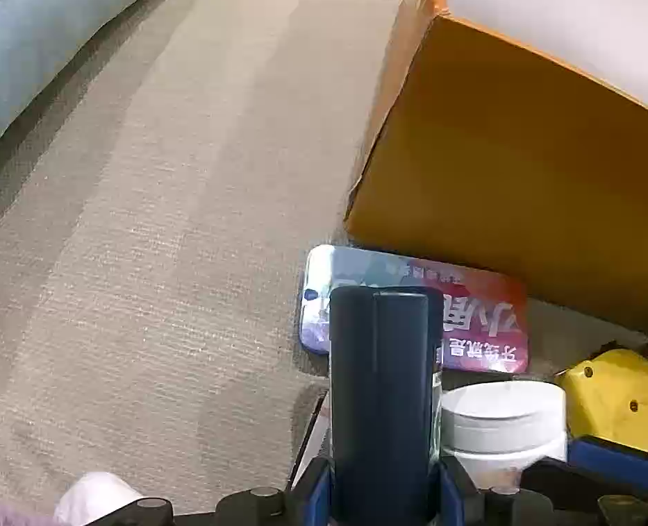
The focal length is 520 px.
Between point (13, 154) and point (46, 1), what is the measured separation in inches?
2.79

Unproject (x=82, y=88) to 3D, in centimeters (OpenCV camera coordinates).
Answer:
(-12.1, -9.0, 22.8)

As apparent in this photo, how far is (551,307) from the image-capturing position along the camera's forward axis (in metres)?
0.214

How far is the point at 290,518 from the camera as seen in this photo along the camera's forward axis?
0.094 m

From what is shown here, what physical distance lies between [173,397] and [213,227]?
6.9cm

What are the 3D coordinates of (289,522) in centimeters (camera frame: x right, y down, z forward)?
(-0.8, 5.1, 9.2)

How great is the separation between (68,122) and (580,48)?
0.272 metres

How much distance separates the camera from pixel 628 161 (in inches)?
5.15

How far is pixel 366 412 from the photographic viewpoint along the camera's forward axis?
0.107 m

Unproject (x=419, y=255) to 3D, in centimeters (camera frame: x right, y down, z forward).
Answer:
(3.9, -0.3, 20.8)

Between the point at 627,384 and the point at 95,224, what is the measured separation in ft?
0.718

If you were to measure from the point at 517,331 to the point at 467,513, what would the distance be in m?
0.117

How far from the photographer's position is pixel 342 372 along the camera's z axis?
0.109 m

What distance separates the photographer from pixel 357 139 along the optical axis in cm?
23.7

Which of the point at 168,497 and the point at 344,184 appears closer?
the point at 168,497

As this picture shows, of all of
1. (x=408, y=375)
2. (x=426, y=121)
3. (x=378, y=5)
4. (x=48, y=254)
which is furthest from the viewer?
(x=378, y=5)

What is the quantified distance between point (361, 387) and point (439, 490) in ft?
0.114

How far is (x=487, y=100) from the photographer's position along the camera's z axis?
12.9 cm

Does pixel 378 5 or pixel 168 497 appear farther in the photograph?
pixel 378 5

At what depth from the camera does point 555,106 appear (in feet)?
0.405

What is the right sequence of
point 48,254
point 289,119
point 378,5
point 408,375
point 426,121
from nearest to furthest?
1. point 408,375
2. point 426,121
3. point 48,254
4. point 289,119
5. point 378,5

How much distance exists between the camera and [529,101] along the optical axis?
0.125 m

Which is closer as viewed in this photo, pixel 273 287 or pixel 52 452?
pixel 52 452
